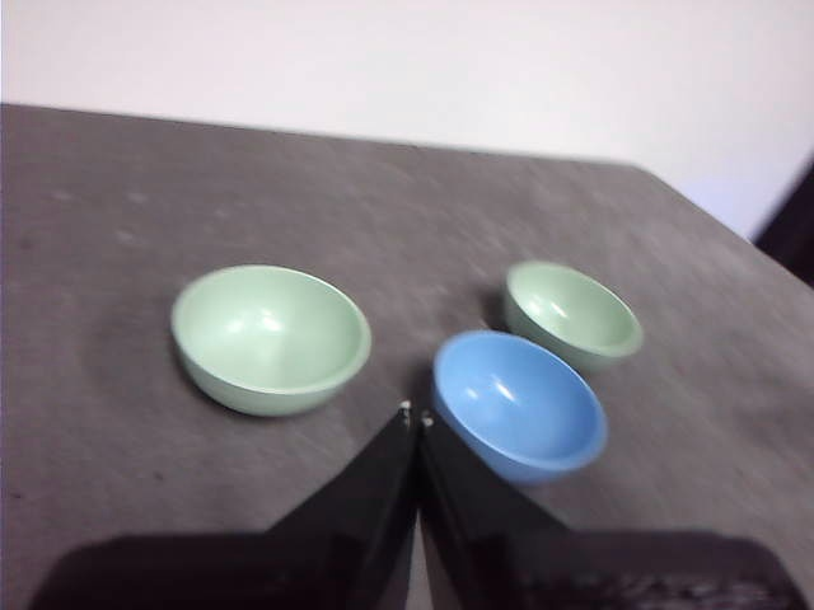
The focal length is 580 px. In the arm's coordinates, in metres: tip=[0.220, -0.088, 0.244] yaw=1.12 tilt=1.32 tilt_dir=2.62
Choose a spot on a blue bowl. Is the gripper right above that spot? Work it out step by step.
Blue bowl: at (518, 404)
Spot straight below the gripper: below the picture
Offset right in the picture: about 0.155 m
Offset up in the picture: about 0.262 m
Picture right, in the arm's axes = (cos(yaw), sin(yaw)) = (cos(1.12), sin(1.12)) = (0.436, 0.900)
Picture up, in the arm's axes = (-sin(yaw), cos(yaw)) = (-0.900, 0.436)
Move = offset right * picture right + offset up * picture up = 0.155 * (0.436, 0.900) + 0.262 * (-0.900, 0.436) = (-0.168, 0.254) m
Target = tip + move = (0.220, -0.088) + (-0.168, 0.254) = (0.052, 0.166) m
Distance to move = sqrt((-0.168)^2 + 0.254^2) = 0.305 m
Lined up (within 0.02 m)? 0.305 >= 0.02, so no
